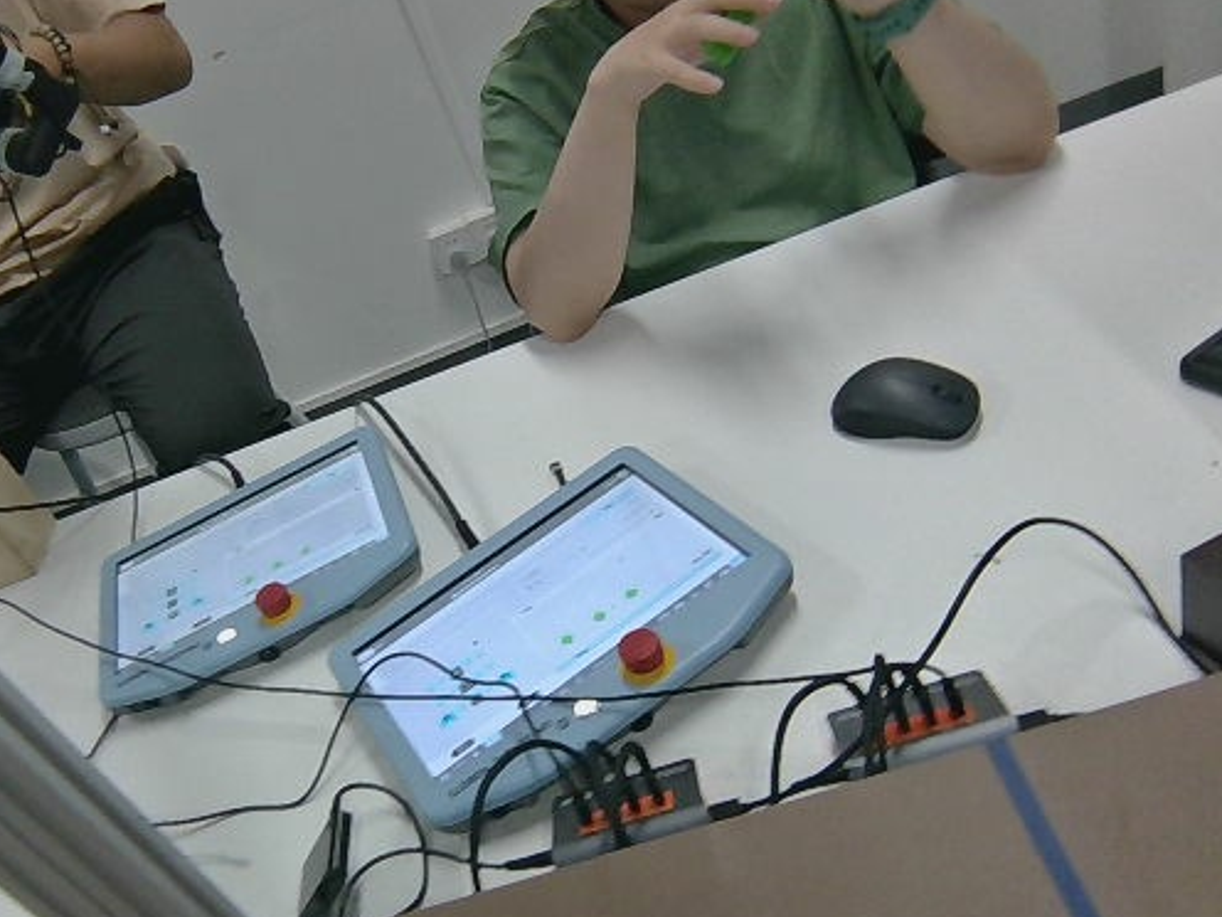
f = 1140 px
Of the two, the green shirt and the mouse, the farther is the green shirt.
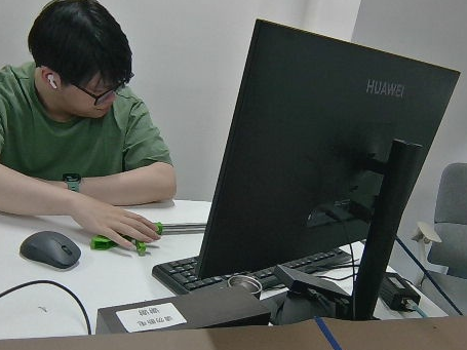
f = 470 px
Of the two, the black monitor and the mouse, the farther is the mouse.
